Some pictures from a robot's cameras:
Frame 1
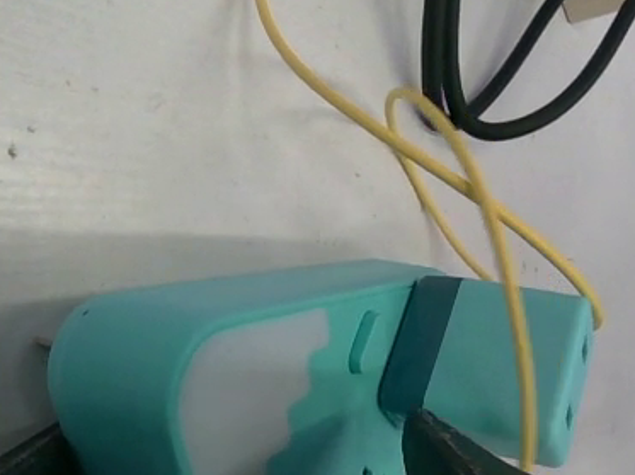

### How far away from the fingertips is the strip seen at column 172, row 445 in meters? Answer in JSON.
{"estimate_m": 0.045}

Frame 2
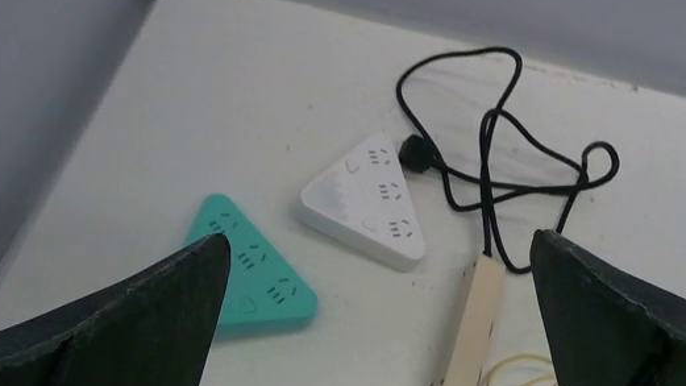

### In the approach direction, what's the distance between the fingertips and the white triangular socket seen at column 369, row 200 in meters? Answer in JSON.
{"estimate_m": 0.224}

